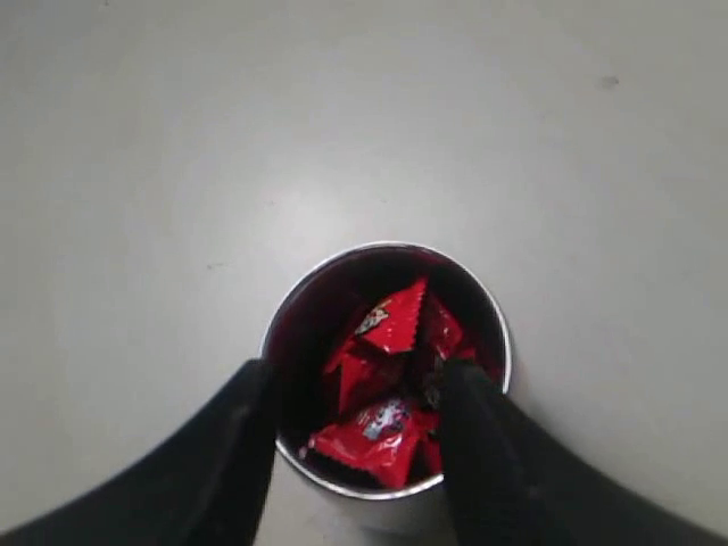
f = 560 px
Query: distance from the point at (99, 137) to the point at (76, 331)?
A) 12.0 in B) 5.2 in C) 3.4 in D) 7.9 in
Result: B) 5.2 in
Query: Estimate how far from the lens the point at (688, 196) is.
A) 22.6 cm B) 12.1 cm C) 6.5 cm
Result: A) 22.6 cm
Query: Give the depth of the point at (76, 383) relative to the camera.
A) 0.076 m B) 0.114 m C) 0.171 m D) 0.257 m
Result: D) 0.257 m
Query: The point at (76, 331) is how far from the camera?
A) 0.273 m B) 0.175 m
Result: A) 0.273 m
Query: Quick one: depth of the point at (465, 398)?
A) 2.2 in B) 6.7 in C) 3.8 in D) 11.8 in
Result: C) 3.8 in
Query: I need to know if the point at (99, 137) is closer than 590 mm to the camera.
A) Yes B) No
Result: A) Yes
